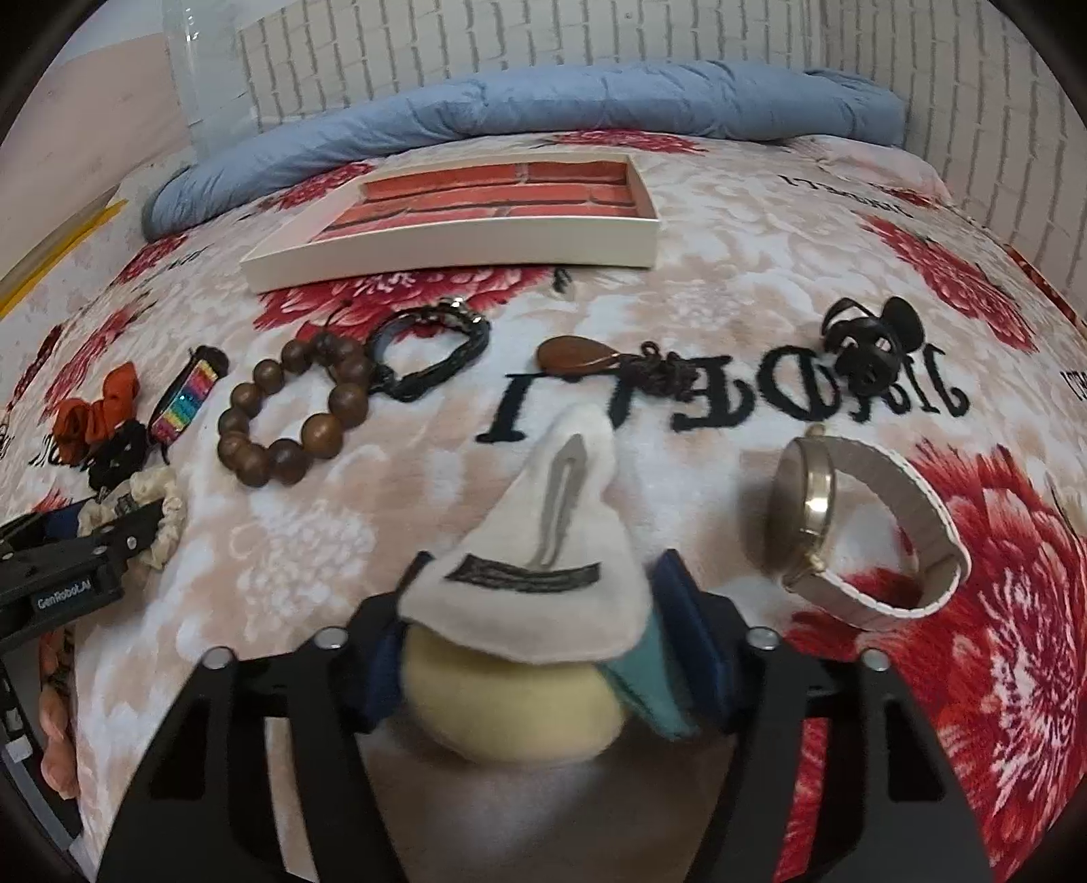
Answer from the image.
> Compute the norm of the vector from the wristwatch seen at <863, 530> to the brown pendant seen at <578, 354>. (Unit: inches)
5.6 inches
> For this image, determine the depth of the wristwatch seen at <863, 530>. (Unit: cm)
11.6 centimeters
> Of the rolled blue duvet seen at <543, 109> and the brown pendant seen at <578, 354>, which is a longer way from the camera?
The rolled blue duvet
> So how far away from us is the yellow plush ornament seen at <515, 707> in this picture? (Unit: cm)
6.8 centimeters
